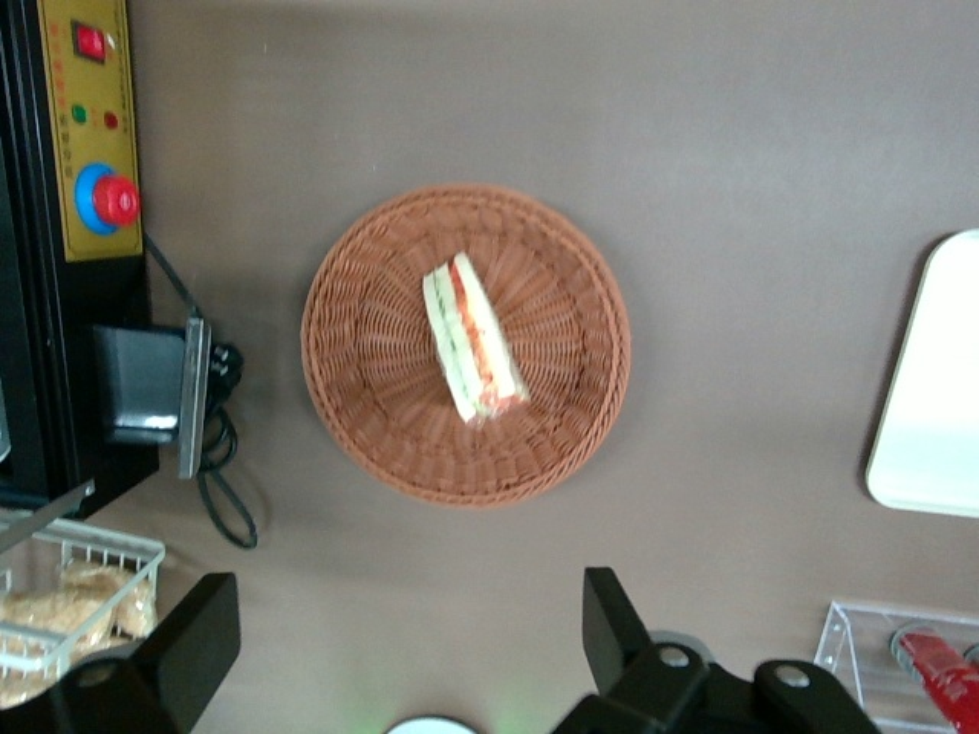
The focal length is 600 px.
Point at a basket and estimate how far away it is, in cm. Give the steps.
Location: (378, 390)
Opposite edges: (302, 346), (629, 346)
Apparent size = 629 − 302 = 327 px
Real size ≈ 29.2 cm
Depth = focal length × real size / apparent size = 600 × 29.2 / 327 = 53.6 cm
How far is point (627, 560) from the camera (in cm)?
62.4
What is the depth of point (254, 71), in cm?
53.1
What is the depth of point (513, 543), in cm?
63.2
